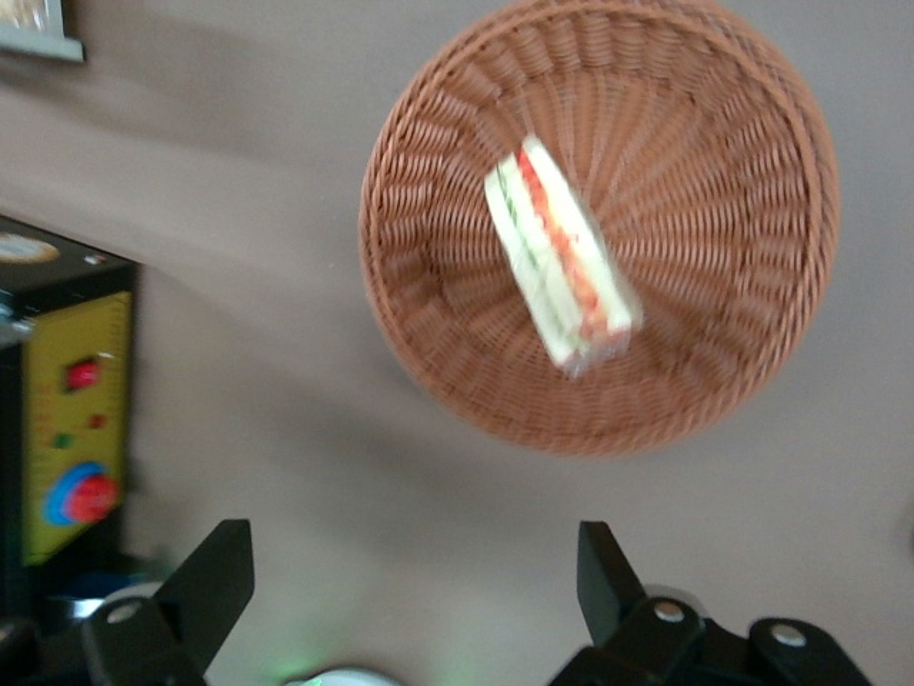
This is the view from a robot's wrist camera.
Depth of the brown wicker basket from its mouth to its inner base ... 0.050 m
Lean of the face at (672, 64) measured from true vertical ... 27 degrees
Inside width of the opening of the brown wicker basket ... 0.275 m
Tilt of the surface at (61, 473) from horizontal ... 89 degrees
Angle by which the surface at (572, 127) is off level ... 3 degrees
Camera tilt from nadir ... 22 degrees
